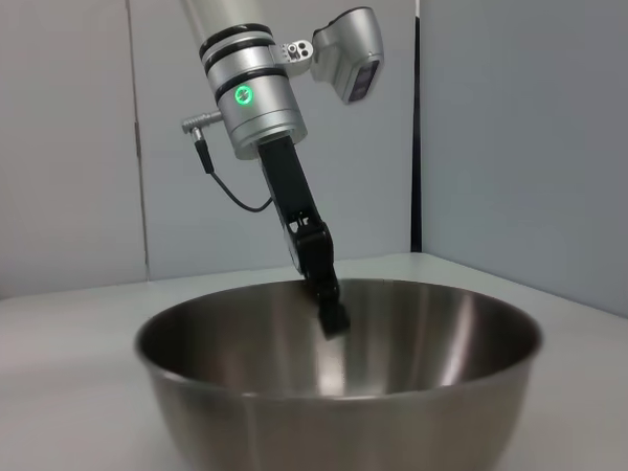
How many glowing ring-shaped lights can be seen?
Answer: There is one glowing ring-shaped light.
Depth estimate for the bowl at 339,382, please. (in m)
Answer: 0.410 metres
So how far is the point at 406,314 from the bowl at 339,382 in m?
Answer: 0.062 metres
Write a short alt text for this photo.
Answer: Robot arm reaching into a metal bowl
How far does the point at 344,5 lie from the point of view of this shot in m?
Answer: 0.839 metres
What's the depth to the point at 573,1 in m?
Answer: 0.641 metres
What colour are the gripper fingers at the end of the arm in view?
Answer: They are black.
